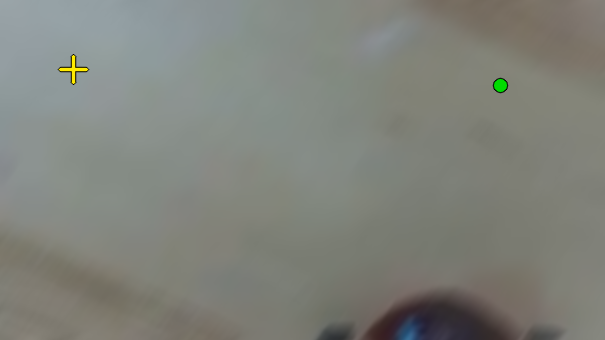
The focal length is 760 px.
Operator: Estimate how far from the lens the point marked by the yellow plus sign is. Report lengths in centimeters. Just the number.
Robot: 10.9
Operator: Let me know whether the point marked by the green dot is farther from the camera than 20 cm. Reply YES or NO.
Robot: NO.
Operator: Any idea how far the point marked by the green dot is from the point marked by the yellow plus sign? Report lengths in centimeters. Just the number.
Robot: 5.7
